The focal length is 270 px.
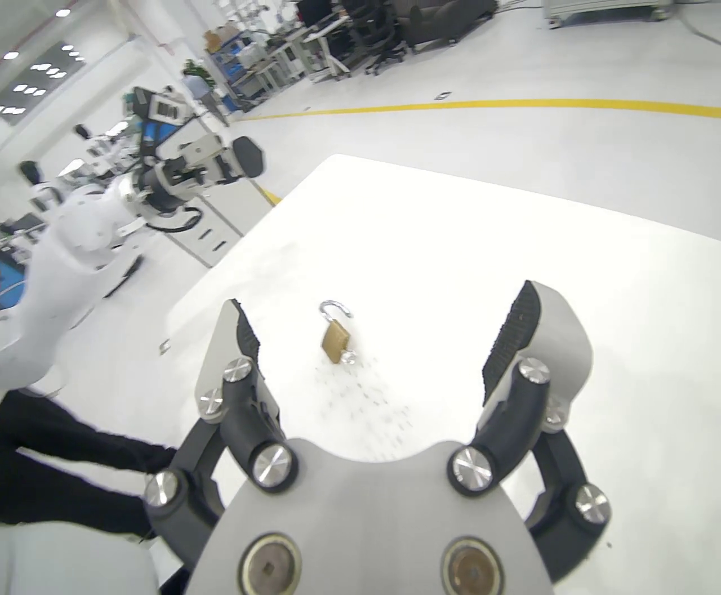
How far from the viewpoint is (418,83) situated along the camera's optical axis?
2.944m

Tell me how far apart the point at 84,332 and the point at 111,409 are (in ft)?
8.724

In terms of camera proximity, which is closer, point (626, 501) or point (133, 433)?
point (626, 501)

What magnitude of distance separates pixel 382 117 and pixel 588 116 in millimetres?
1972

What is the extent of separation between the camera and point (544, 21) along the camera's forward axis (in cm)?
241.3

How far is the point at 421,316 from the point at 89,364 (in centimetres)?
433.9

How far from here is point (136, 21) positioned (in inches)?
169.57

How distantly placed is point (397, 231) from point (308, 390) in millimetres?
261

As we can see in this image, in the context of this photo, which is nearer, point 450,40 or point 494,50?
point 494,50

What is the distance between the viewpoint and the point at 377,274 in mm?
388

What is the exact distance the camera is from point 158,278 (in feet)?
11.007

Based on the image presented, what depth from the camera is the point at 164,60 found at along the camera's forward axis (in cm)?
483.8

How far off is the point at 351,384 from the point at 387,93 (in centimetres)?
381.2

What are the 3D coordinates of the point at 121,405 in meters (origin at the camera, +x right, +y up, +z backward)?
(-2.002, -0.994, -2.039)

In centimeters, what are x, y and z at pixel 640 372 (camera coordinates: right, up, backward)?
(21.0, -6.7, -19.4)

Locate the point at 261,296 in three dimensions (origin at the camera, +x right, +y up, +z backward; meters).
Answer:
(-0.196, -0.022, -0.504)

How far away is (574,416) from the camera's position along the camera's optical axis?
0.656 feet

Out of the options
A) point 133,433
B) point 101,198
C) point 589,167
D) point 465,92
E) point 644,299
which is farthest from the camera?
point 465,92

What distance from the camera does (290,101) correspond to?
5.391 metres

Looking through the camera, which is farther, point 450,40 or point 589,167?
point 450,40

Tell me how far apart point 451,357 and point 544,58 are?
2855mm

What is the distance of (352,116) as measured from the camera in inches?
131.72

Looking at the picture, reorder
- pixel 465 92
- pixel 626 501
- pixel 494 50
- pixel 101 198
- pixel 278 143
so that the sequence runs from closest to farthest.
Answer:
pixel 626 501 < pixel 101 198 < pixel 465 92 < pixel 494 50 < pixel 278 143
